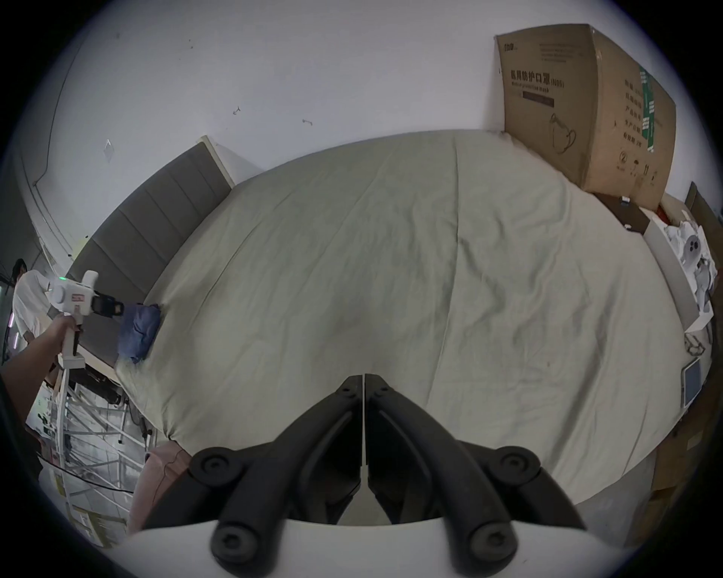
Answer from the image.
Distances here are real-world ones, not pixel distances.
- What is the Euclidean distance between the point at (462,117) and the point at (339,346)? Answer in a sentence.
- The vector from the point at (462,117) to the point at (339,346) has a length of 42.3 inches.
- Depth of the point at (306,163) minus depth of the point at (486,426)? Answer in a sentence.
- The depth of the point at (306,163) exceeds that of the point at (486,426) by 25.7 inches.
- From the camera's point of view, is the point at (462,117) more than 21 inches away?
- yes
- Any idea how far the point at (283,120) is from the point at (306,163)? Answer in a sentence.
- The point at (283,120) and the point at (306,163) are 12.1 inches apart.
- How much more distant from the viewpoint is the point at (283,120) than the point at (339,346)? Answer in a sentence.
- How much farther the point at (283,120) is than the point at (339,346) from the camera: 20.6 inches.
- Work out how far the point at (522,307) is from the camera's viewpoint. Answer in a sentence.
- The point at (522,307) sits 8.7 inches from the camera.
